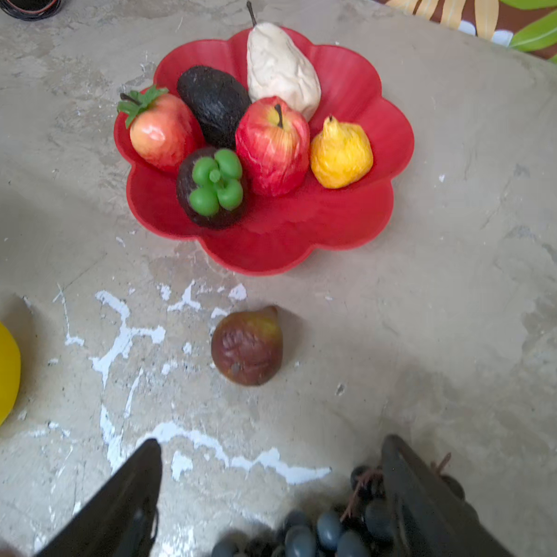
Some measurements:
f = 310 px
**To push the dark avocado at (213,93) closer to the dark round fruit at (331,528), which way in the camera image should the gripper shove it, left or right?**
Right

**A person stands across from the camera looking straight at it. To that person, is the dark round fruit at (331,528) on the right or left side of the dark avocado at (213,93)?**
Left

